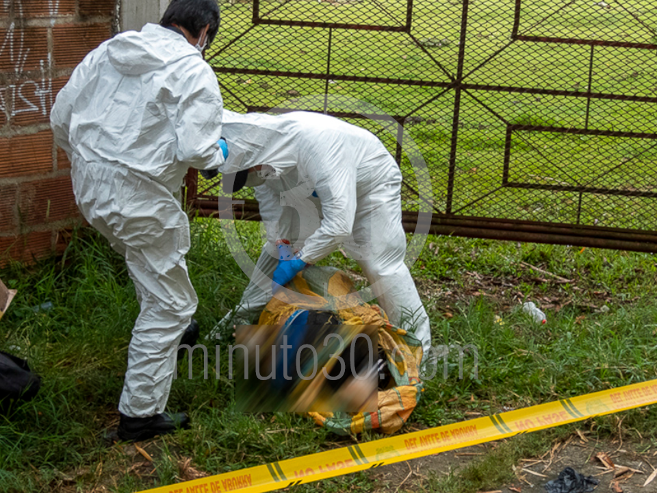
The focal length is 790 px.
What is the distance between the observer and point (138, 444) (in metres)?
3.38

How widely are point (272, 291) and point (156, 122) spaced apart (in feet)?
4.00

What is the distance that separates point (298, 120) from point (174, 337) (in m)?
1.15

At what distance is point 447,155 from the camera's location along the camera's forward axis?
6.18m

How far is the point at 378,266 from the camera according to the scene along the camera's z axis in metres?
3.97

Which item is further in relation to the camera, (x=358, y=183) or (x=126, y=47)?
(x=358, y=183)

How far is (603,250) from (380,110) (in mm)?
1914

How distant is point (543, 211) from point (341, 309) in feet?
6.72

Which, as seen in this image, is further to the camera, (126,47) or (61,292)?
(61,292)

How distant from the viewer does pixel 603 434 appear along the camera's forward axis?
11.6 ft

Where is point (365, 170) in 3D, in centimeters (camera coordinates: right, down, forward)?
(18, -37, 388)

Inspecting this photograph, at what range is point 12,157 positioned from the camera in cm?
430

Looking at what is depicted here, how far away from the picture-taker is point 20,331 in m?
4.06

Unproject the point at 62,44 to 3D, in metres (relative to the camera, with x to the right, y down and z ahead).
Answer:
(-1.48, -1.12, 4.38)

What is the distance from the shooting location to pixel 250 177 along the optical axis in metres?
3.81

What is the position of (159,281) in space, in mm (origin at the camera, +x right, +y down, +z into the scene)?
(-701, 144, 3277)

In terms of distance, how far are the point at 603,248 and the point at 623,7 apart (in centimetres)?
138

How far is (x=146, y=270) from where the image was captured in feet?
10.9

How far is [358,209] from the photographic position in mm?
3994

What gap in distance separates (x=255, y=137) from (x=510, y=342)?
1.73 m

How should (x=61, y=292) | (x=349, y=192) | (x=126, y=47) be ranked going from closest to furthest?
(x=126, y=47)
(x=349, y=192)
(x=61, y=292)

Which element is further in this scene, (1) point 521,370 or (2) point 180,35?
(1) point 521,370

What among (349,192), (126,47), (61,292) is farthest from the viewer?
(61,292)
